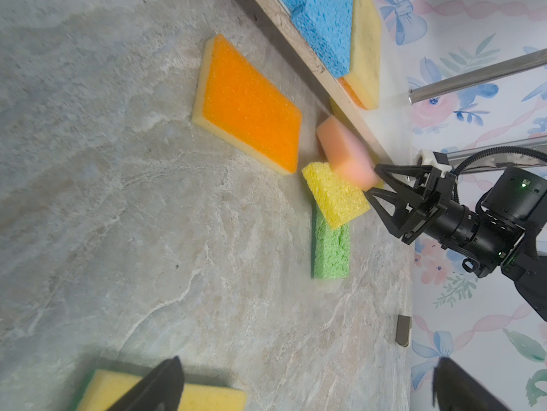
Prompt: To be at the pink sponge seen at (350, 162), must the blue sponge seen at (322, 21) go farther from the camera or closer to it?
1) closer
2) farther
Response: 2

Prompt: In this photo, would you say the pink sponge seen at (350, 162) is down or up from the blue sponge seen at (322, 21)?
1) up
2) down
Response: 2

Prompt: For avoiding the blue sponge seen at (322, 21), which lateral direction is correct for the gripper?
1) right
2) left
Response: 2

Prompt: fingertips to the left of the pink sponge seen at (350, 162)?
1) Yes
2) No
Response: 1

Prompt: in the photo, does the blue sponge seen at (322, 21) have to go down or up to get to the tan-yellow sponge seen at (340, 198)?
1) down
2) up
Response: 1

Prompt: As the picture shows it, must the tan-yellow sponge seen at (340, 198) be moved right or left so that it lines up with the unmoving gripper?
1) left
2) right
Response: 1

